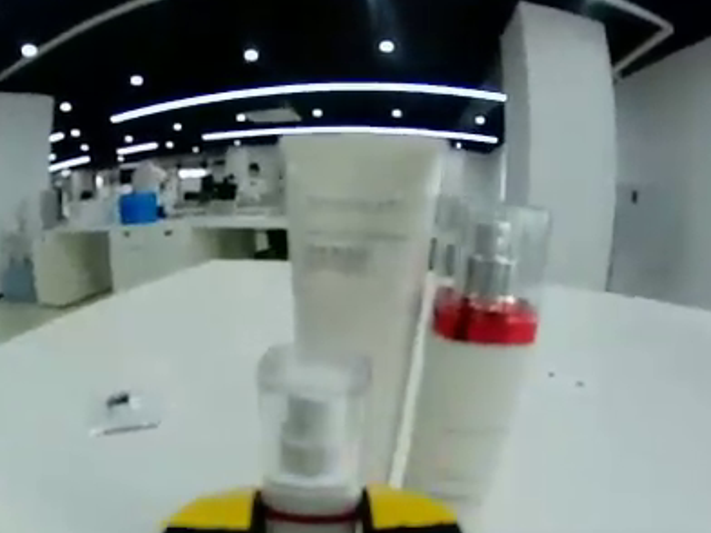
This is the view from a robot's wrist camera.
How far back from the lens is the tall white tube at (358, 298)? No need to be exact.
13 cm

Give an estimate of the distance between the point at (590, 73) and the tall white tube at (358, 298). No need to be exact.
285 cm

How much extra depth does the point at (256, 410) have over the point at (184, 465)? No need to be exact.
8 cm

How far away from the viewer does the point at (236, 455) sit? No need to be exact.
22 cm

